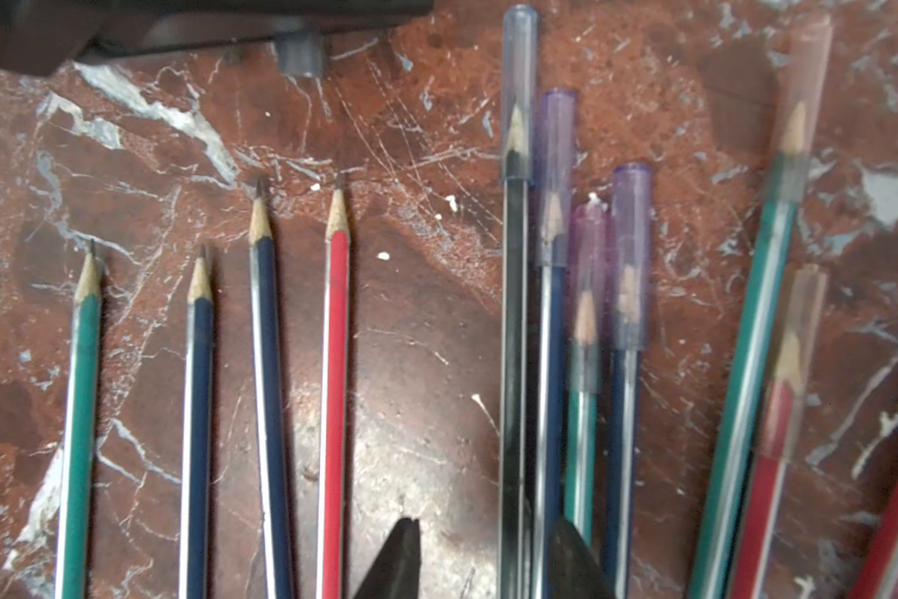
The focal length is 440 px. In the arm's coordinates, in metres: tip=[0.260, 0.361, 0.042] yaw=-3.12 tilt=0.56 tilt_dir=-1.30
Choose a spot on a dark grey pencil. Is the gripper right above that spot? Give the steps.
Dark grey pencil: pixel (513, 366)
Spot straight below the gripper: (499, 492)
Offset right in the image ≈ 0.005 m
Offset up in the image ≈ 0.032 m
Image right, in the arm's axes = (cos(yaw), sin(yaw)) = (cos(-3.12), sin(-3.12)) = (-1.000, -0.022)
Image up, in the arm's axes = (-sin(yaw), cos(yaw)) = (0.022, -1.000)
Move = offset right × image right + offset up × image up = 0.005 × (-1.000, -0.022) + 0.032 × (0.022, -1.000) = (-0.004, -0.032) m
Target = tip + move = (0.260, 0.361) + (-0.004, -0.032) = (0.256, 0.329) m
Distance to move = √((-0.004)² + (-0.032)²) = 0.032 m
Lined up (within 0.02 m)? 0.032 ≥ 0.02, so no
